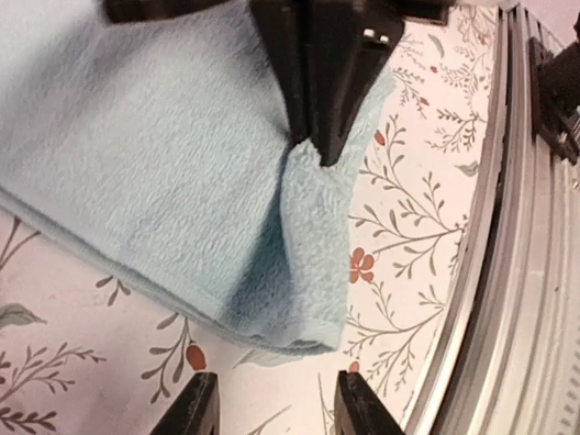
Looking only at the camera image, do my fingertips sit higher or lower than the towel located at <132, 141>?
lower
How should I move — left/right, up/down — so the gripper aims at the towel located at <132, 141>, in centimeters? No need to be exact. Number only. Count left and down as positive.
6, -5
